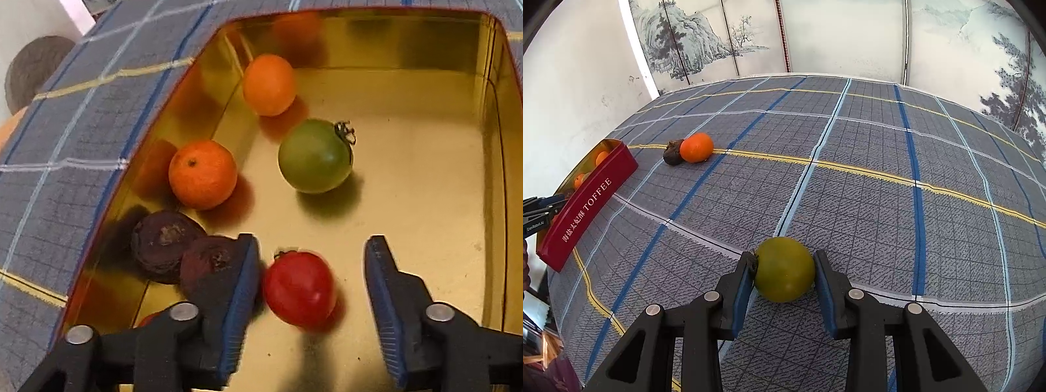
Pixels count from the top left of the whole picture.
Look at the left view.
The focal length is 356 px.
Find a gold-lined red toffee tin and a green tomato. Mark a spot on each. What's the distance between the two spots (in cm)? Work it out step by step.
Gold-lined red toffee tin: at (510, 130), depth ≈ 14.7 cm
Green tomato: at (315, 155), depth ≈ 16.3 cm
Gap in the image plane ≈ 9.2 cm
Depth gap = 16.3 − 14.7 = 1.6 cm
Straight-line distance = √(gap in the image plane² + depth gap²) = √(9.2² + 1.6²) = 9.3 cm
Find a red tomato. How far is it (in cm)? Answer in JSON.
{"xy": [299, 288], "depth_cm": 12.5}
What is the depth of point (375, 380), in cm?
12.3
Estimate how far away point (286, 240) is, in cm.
17.2
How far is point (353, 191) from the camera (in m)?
0.18
